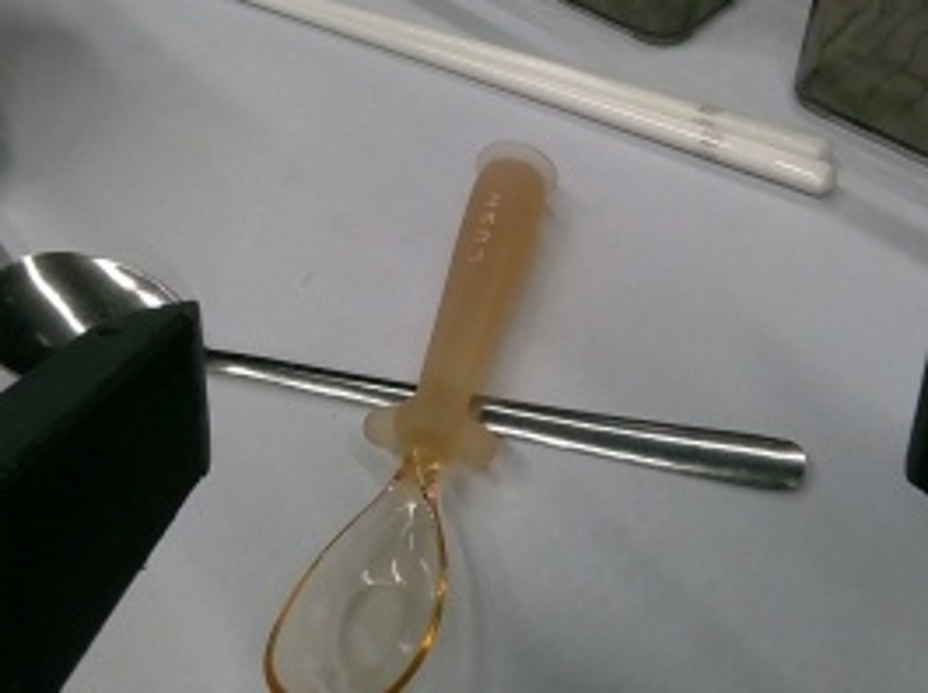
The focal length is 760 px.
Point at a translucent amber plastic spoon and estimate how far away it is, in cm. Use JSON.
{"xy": [351, 635], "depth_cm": 13.5}
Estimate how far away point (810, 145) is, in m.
0.19
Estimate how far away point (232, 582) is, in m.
0.14
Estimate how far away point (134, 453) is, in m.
0.07
